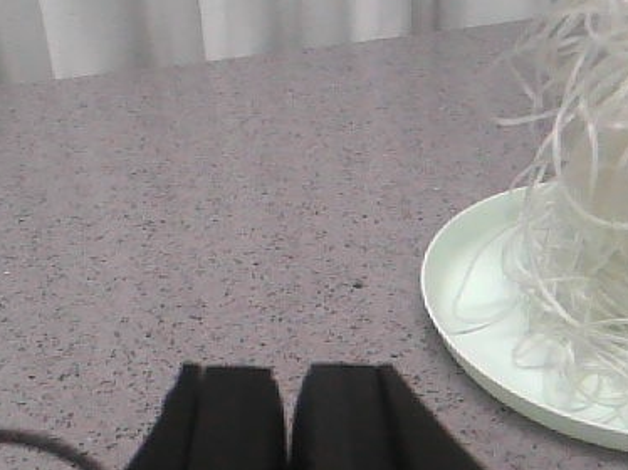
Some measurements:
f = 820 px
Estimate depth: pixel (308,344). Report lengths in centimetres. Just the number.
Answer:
38.0
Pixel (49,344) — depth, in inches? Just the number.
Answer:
15.3
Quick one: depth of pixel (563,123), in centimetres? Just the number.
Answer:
32.3
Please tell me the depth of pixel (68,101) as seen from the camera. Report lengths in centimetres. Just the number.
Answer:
63.3
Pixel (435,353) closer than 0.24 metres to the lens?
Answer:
No
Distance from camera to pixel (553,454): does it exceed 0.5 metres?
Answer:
No
